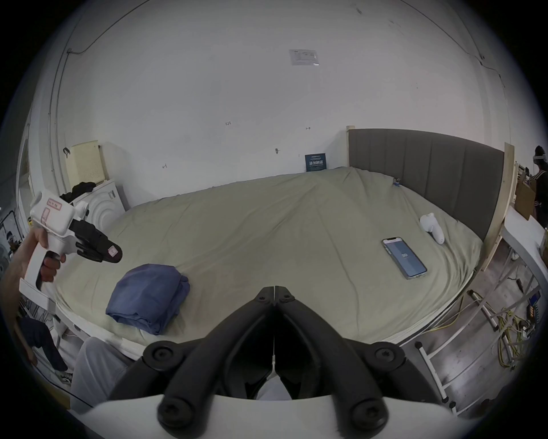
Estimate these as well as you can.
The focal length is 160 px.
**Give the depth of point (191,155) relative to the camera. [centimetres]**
~115.5cm

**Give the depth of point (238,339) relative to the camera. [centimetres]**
~5.5cm

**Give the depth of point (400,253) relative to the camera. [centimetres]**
~32.9cm

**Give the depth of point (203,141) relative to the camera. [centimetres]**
~111.7cm

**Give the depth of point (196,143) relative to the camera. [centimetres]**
~111.7cm

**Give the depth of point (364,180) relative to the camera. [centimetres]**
~75.4cm

